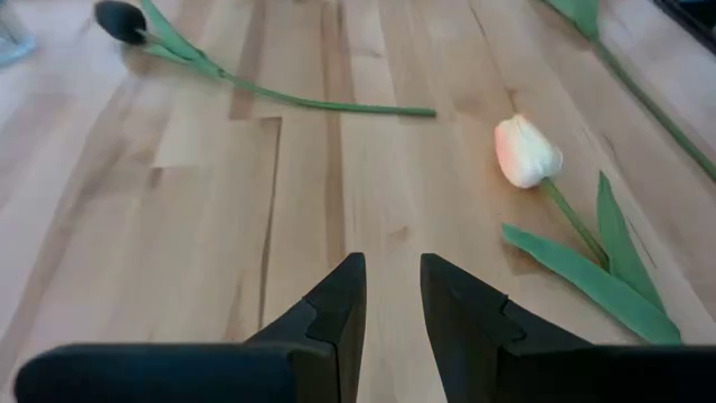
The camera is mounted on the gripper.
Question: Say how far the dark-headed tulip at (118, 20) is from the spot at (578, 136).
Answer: Approximately 397mm.

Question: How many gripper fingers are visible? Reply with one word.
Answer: Two

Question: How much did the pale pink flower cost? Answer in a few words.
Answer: Can't tell from the photo.

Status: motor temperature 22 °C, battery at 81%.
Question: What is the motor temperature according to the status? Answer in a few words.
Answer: 22 °C

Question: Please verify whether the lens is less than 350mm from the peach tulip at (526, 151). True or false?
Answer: True.

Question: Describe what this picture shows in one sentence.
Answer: A black gripper points over a wooden surface with long-stemmed flowers lying on it, including a pale pink tulip and one with a dark head.

